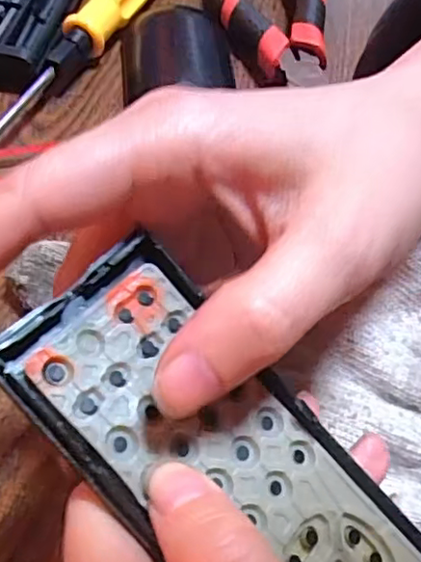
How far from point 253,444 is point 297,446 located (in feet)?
0.039

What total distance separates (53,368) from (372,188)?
0.080 metres

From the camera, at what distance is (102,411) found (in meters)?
0.128

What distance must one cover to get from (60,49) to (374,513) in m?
0.224

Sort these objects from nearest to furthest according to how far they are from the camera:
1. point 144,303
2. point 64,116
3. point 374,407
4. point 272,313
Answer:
1. point 272,313
2. point 144,303
3. point 374,407
4. point 64,116

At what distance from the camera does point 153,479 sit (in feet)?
0.415

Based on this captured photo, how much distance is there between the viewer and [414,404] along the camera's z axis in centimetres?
19.4

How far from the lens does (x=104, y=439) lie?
0.413 ft

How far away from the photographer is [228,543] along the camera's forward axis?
108mm

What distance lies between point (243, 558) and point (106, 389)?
0.044m

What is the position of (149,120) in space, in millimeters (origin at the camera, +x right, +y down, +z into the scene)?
(-14, -35, 136)

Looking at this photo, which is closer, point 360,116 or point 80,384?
point 80,384

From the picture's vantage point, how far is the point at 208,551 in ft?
0.353

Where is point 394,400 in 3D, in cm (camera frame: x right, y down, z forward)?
(5.7, 3.7, 19.6)

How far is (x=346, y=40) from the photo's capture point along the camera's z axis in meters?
0.303

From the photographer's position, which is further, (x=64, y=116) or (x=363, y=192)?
(x=64, y=116)

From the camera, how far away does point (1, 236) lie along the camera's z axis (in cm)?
12.5

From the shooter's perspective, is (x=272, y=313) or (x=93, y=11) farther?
(x=93, y=11)

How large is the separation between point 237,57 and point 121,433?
8.33 inches

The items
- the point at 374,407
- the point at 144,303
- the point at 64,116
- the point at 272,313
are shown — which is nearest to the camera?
the point at 272,313

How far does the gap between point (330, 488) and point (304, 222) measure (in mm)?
62

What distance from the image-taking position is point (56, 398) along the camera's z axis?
0.410ft

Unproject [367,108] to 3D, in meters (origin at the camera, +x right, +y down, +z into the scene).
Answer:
(0.038, -0.042, 0.155)
